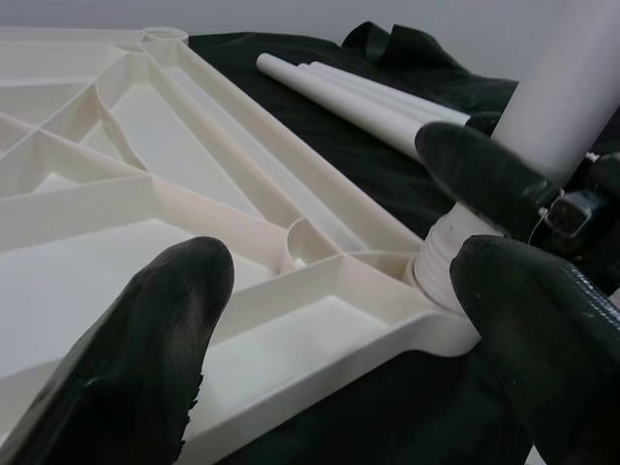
Of the spot at (223, 175) and the spot at (455, 230), which has the smaller depth? -> the spot at (455, 230)
Which is at a greater distance from the camera, the spot at (422, 128) or the spot at (343, 181)? -> the spot at (343, 181)
Estimate how far the spot at (422, 128) lies from the spot at (343, 181) in the physical scene. -> 9.6 cm
